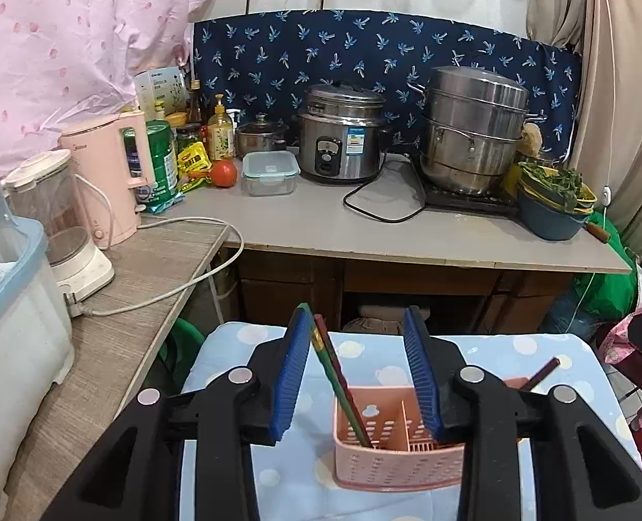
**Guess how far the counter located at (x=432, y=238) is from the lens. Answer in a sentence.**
The z-distance from the camera to the counter located at (x=432, y=238) is 67.3 centimeters.

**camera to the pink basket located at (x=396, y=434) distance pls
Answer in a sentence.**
Seen from the camera, the pink basket located at (x=396, y=434) lies at a depth of 29.2 centimeters.

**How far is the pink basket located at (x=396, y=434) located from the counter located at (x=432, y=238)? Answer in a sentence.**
The distance separating the pink basket located at (x=396, y=434) and the counter located at (x=432, y=238) is roughly 47.9 centimeters.

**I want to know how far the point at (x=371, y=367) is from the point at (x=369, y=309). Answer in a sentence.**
The actual distance between the point at (x=371, y=367) and the point at (x=369, y=309) is close to 70.2 centimeters.

